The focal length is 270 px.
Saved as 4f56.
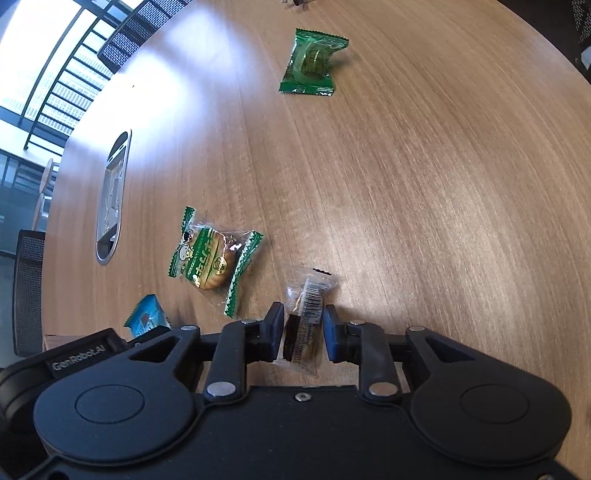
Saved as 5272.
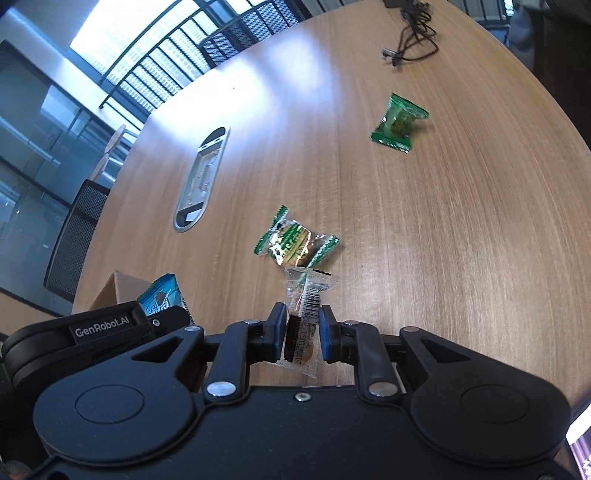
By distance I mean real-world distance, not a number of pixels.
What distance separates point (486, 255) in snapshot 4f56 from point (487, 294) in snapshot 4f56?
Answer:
22 mm
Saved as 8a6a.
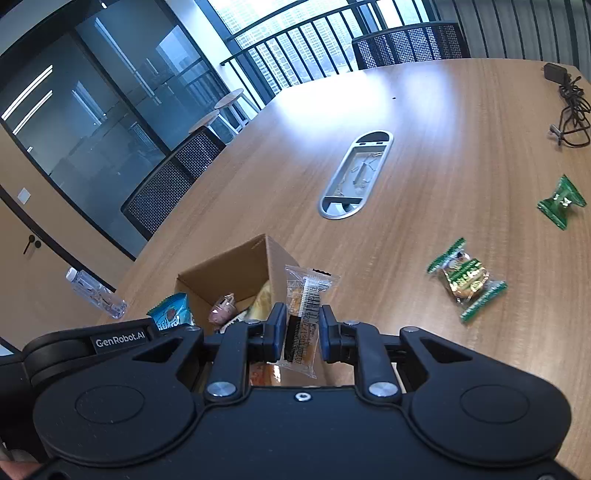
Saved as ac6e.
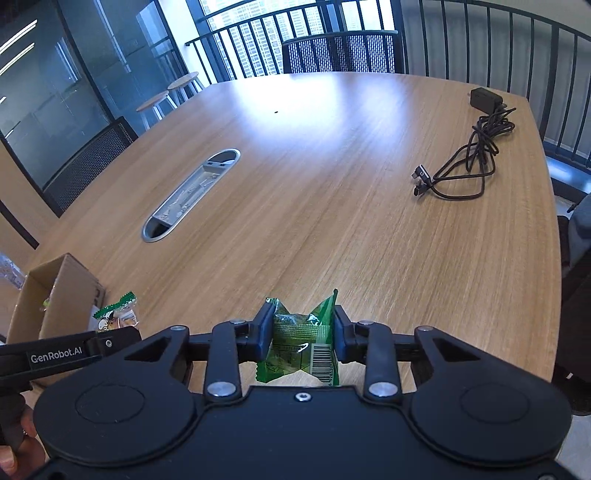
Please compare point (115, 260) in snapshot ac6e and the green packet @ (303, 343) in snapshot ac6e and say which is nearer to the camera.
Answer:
the green packet @ (303, 343) in snapshot ac6e
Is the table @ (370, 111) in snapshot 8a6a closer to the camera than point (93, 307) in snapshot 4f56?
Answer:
no
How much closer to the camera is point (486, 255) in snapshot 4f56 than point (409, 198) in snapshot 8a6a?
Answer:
256 mm
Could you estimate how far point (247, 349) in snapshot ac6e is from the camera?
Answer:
91 mm
